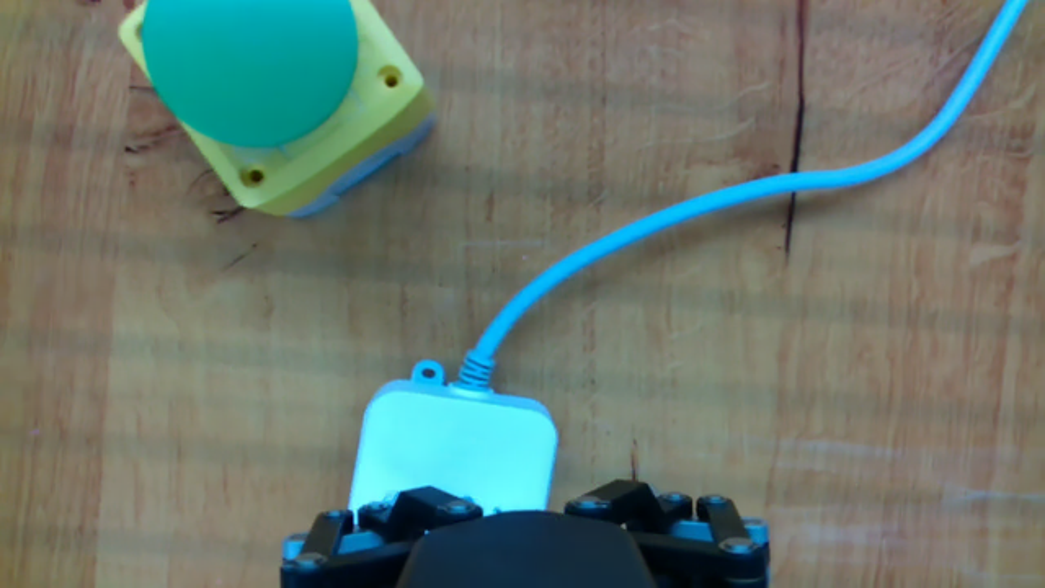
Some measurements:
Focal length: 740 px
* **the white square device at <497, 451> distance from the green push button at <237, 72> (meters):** 0.159
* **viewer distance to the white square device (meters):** 0.283
